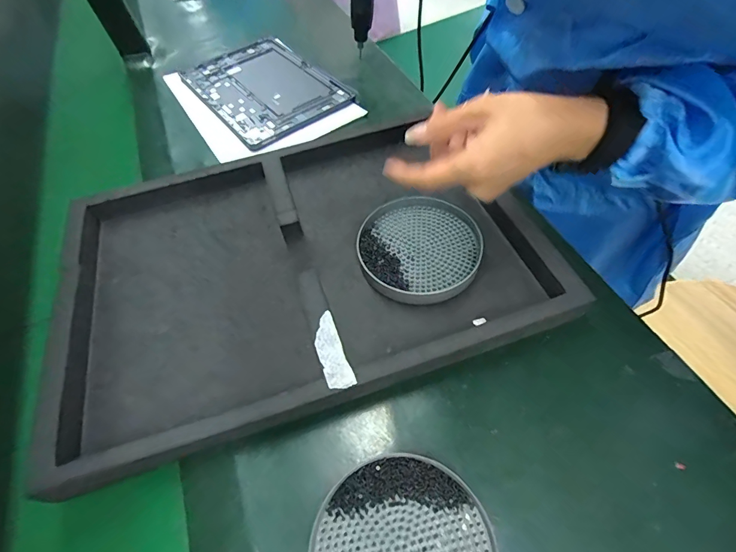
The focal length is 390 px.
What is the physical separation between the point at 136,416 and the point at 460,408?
0.827ft

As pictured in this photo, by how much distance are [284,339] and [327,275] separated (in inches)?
2.85

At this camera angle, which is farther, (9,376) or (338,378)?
(9,376)

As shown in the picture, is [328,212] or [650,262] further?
[650,262]

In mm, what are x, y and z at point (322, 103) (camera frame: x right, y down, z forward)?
(-63, -240, 542)

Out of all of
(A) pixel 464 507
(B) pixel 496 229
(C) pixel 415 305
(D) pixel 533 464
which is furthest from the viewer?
(B) pixel 496 229

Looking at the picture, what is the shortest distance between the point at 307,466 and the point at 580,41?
0.39m

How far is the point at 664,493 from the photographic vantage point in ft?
0.87

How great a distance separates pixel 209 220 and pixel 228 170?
0.06 m

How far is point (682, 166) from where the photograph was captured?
0.26 meters

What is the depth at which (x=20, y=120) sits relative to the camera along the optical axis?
0.90 m

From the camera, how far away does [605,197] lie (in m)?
0.43

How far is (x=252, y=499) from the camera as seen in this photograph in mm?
276

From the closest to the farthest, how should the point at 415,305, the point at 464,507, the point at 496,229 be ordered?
the point at 464,507 → the point at 415,305 → the point at 496,229

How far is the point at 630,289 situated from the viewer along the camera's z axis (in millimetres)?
520

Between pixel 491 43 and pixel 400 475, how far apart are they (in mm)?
409

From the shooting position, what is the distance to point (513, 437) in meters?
0.30

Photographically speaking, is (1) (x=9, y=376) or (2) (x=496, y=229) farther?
(1) (x=9, y=376)

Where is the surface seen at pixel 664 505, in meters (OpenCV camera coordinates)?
(0.198, 0.153, 0.261)

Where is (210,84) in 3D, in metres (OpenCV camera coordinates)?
(-0.240, -0.293, 0.595)

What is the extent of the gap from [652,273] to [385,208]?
0.36 meters

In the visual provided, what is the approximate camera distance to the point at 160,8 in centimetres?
83.2

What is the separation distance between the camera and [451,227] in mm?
383
